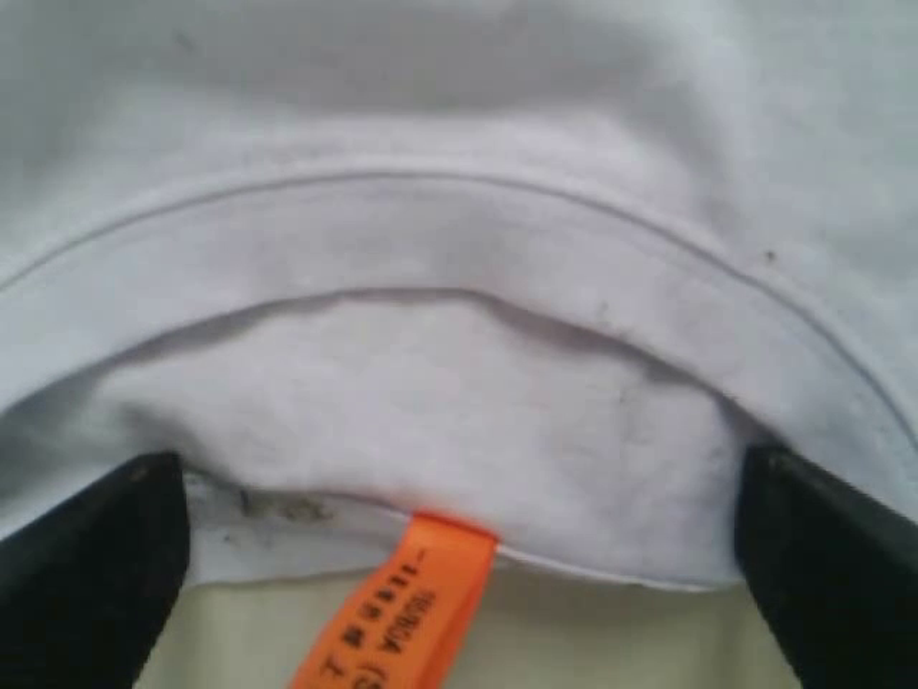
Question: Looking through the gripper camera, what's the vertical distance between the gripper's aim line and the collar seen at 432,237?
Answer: Nudge it 4.4 cm up.

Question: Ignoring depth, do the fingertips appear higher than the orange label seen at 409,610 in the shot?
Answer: Yes.

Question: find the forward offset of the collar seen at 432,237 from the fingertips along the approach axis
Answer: Estimated 0.7 cm.

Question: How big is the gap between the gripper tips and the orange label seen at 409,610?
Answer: roughly 2.8 cm

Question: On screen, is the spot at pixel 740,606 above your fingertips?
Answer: No.

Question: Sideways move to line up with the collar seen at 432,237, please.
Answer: Approximately 0.5 cm left.

